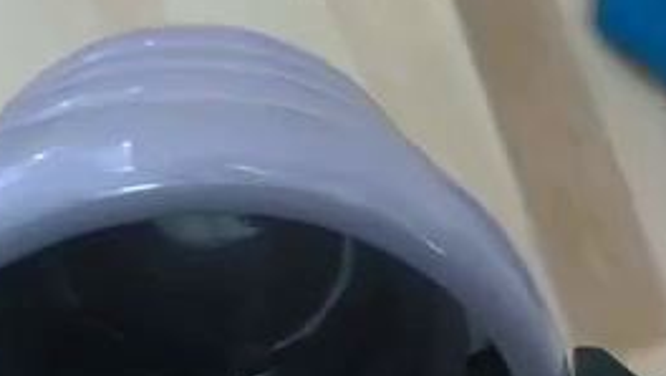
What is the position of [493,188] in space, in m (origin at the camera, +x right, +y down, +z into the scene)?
(0.045, 0.000, 0.227)

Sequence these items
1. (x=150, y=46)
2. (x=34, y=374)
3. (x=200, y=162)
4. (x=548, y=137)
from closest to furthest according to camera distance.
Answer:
(x=200, y=162) → (x=150, y=46) → (x=34, y=374) → (x=548, y=137)

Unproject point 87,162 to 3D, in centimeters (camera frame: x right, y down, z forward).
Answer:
(-2.3, -0.2, 8.1)

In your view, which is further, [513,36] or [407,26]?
[513,36]

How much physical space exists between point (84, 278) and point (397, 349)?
0.056 metres

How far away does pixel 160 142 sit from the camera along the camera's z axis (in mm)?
82

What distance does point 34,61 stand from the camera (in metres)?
0.308

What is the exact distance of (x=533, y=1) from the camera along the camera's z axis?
0.385m

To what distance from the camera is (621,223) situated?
1.149 feet

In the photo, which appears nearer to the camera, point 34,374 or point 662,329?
point 34,374

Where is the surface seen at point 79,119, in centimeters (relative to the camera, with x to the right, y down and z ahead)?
(-2.6, -0.7, 8.9)

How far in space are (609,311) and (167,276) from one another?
25.0 cm

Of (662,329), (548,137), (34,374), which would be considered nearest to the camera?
(34,374)

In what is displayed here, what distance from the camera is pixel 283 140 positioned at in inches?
3.33

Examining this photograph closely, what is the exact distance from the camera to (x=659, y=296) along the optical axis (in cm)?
33.8

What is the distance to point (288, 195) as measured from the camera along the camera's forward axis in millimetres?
79

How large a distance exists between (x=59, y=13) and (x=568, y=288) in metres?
0.232

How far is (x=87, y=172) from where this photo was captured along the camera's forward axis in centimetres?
8.0

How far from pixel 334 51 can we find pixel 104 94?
164 mm

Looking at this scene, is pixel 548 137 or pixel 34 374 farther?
pixel 548 137

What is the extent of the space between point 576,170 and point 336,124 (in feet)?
0.954

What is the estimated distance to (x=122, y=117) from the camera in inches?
3.49

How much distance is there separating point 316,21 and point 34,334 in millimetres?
148
